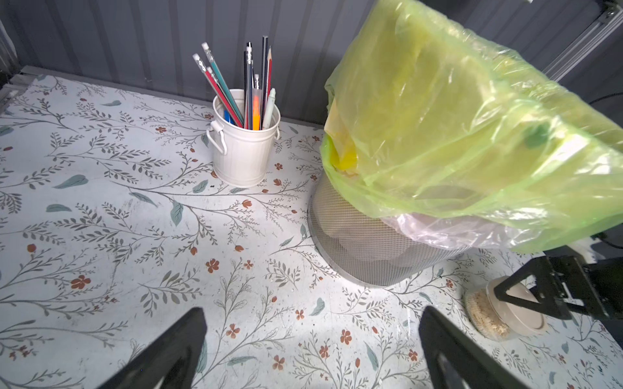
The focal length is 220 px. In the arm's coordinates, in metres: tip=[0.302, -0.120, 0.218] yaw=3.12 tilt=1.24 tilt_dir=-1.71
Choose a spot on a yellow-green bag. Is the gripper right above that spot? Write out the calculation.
Yellow-green bag: at (428, 143)
Where the gripper would land: (250, 373)
Offset right in the picture: about 0.067 m
Offset up in the picture: about 0.093 m
Picture right, in the arm's axes = (cos(yaw), sin(yaw)) = (cos(3.12), sin(3.12)) = (-1.000, 0.022)
Picture up, in the arm's axes = (-sin(yaw), cos(yaw)) = (-0.022, -1.000)
Move = offset right * picture right + offset up * picture up = 0.067 * (-1.000, 0.022) + 0.093 * (-0.022, -1.000) = (-0.069, -0.092) m
Target = tip + move = (0.302, -0.120) + (-0.069, -0.092) = (0.233, -0.212) m
Length of the move = sqrt((-0.069)^2 + (-0.092)^2) = 0.115 m
Lined up (within 0.02 m)? 0.115 >= 0.02, so no
